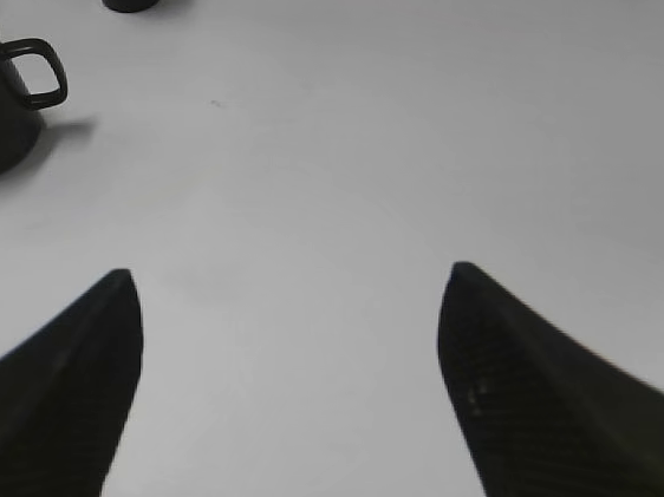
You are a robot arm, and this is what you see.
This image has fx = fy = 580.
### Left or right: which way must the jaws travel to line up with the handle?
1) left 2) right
1)

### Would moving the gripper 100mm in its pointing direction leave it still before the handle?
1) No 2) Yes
2)

